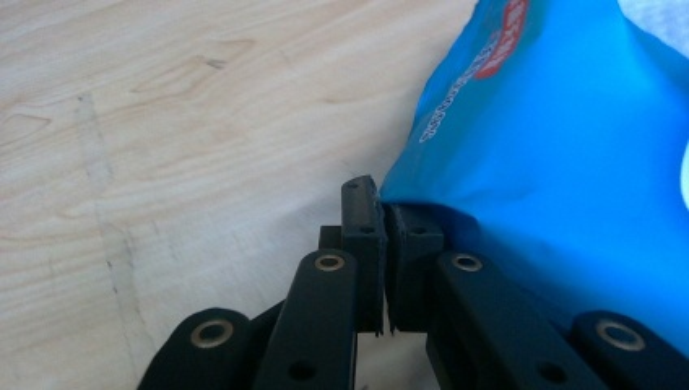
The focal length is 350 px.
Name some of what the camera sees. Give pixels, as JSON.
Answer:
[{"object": "blue wipes pack", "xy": [559, 163]}]

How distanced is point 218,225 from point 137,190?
3.9 centimetres

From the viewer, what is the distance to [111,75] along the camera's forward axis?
170mm

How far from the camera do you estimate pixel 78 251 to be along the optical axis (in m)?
0.135

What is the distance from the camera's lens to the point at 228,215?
0.137 meters

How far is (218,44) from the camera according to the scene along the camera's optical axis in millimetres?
173

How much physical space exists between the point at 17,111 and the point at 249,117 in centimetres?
11.3

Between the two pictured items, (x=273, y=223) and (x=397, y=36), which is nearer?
(x=273, y=223)

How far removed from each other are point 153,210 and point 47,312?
1.96 inches

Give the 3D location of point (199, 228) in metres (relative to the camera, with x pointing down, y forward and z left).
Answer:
(0.013, 0.136, 0.056)

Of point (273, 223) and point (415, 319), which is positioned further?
point (273, 223)

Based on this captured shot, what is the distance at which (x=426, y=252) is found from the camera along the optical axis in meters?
0.077

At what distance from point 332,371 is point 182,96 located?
0.152 metres

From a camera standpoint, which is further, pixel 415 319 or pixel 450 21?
pixel 450 21

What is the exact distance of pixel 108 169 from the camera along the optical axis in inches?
5.84

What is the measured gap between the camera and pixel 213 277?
0.419 ft

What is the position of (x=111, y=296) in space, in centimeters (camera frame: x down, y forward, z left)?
(3.7, 12.7, 8.5)

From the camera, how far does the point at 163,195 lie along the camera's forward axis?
0.465 feet
